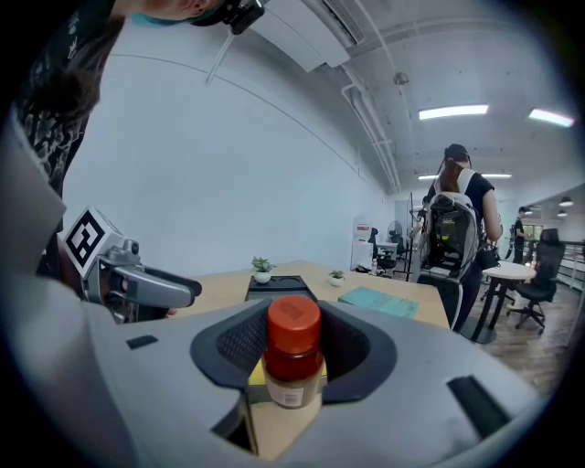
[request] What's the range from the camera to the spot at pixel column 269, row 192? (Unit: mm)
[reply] 1048 mm
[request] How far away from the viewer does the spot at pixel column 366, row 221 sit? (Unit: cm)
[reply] 215.8 cm
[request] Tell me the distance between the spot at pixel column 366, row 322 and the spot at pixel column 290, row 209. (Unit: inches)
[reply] 46.2 in
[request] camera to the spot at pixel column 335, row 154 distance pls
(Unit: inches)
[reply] 71.8 in
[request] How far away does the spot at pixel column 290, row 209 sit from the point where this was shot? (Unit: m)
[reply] 1.210 m
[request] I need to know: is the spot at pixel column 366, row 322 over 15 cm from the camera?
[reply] No
